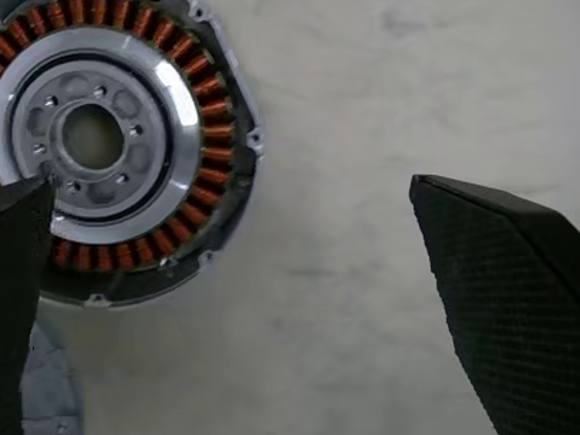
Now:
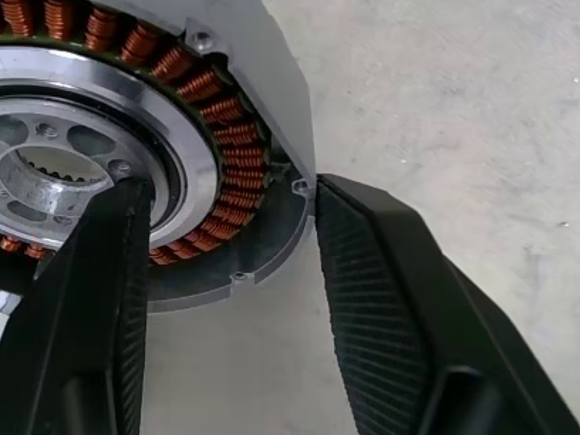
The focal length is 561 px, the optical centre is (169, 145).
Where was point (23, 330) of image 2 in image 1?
on the gripper
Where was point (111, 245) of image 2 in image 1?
on the gripper
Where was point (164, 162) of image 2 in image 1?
moved
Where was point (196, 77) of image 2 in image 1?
moved
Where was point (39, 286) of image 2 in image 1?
on the gripper
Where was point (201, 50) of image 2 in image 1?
on the gripper
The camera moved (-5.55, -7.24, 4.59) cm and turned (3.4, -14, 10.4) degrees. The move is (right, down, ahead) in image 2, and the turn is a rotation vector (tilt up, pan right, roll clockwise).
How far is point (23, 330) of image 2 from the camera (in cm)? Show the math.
Same point in image 1: it moves with the camera, so can't triangulate
Depth by eye ≈ 6.6 cm
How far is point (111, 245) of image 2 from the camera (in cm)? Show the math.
Same point in image 1: it moves with the camera, so can't triangulate
Depth by eye ≈ 7.6 cm
